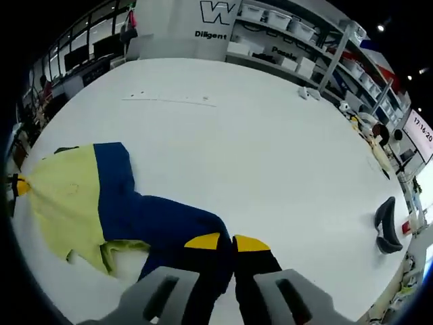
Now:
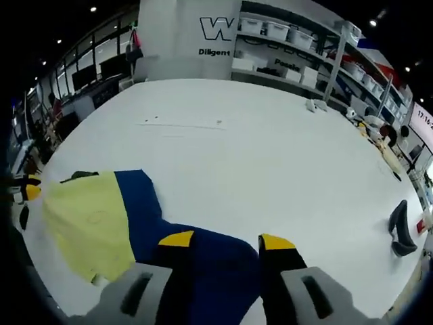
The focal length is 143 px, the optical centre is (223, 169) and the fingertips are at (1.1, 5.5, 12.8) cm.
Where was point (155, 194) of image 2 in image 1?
[131, 167]
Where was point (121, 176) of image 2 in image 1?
[99, 148]
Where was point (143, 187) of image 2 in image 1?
[119, 159]
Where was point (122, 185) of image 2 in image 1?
[99, 156]
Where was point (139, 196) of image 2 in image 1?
[114, 167]
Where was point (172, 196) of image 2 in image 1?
[147, 169]
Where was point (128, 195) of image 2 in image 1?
[103, 166]
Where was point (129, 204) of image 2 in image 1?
[103, 175]
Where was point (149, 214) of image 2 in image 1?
[122, 185]
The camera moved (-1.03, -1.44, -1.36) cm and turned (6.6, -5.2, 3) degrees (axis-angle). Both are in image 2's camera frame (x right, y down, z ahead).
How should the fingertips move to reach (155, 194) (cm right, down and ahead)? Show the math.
Match in image 1: (131, 167)
Lens distortion: too large to triangulate
Estimated depth ≈ 20.5 cm
Right of the camera ≈ -10.7 cm
Down from the camera ≈ 4.0 cm
Offset = (right, down, depth) − fingertips = (-10.7, 4.0, 20.5) − (1.1, 5.5, 12.8) = (-11.8, -1.5, 7.7) cm
Between the fingers? no
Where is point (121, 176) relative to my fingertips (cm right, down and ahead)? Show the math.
Match in image 1: (99, 148)
Lens distortion: too large to triangulate
Estimated depth ≈ 21.7 cm
Right of the camera ≈ -19.1 cm
Down from the camera ≈ 1.3 cm
Offset = (right, down, depth) − fingertips = (-19.1, 1.3, 21.7) − (1.1, 5.5, 12.8) = (-20.2, -4.2, 8.9) cm
Between the fingers? no
